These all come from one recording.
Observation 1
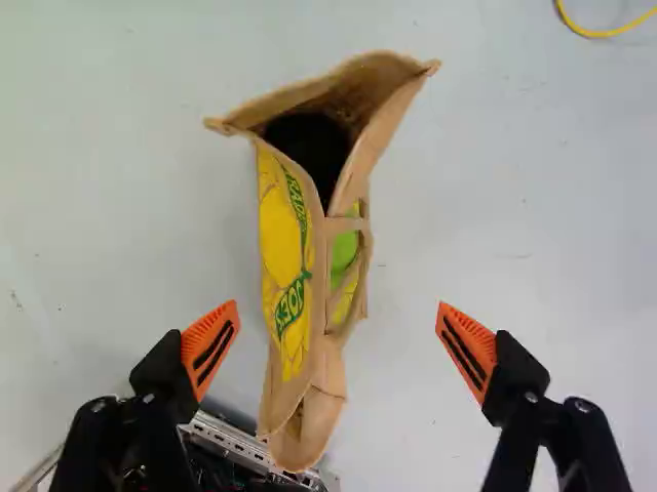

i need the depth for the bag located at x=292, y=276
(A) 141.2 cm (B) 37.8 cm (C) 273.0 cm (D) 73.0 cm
B

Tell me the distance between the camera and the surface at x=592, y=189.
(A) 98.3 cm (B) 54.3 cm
B

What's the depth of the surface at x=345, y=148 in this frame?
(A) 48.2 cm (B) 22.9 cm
A

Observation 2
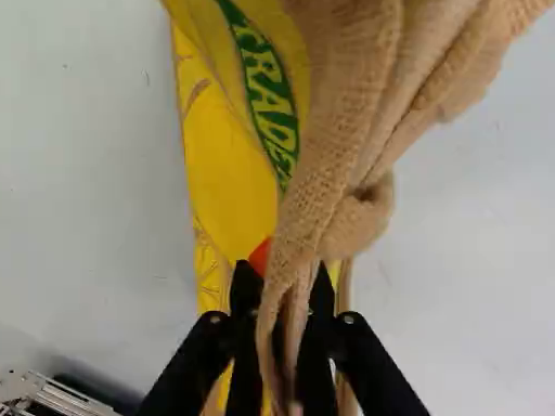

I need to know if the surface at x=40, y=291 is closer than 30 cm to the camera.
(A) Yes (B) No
B

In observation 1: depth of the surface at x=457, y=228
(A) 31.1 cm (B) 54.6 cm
B

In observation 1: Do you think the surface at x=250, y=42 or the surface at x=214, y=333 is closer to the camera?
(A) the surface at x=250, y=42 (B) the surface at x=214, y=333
B

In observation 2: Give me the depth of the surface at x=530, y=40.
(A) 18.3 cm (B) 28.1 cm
B

